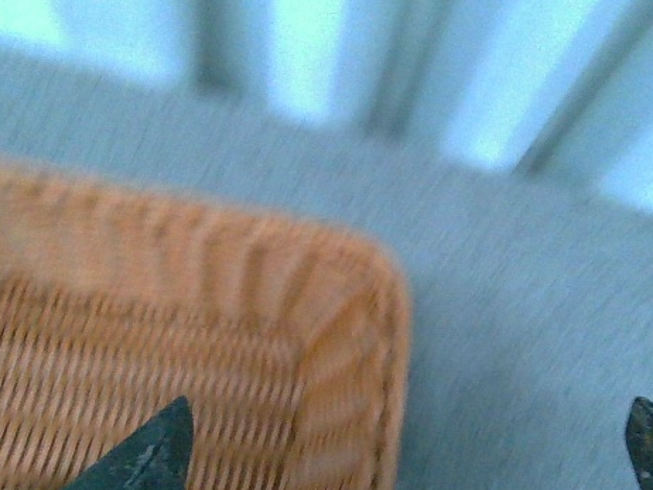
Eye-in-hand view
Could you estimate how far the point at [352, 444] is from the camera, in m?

I'd say 0.22 meters.

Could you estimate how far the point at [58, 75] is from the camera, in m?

I'd say 0.37 meters.

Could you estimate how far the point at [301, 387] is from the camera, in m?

I'd say 0.27 meters.

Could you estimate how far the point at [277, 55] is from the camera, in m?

I'd say 0.35 meters.

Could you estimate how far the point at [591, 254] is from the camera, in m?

I'd say 0.36 meters.

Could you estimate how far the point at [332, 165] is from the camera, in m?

I'd say 0.36 meters.

